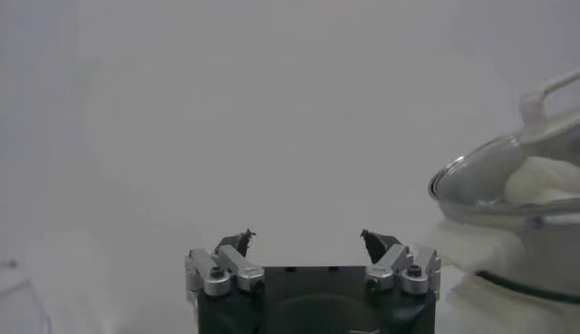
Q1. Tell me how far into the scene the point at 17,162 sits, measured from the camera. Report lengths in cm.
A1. about 44.8cm

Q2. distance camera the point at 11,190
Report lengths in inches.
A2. about 17.7in

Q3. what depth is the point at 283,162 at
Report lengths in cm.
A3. about 50.6cm

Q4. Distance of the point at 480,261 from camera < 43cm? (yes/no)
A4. yes

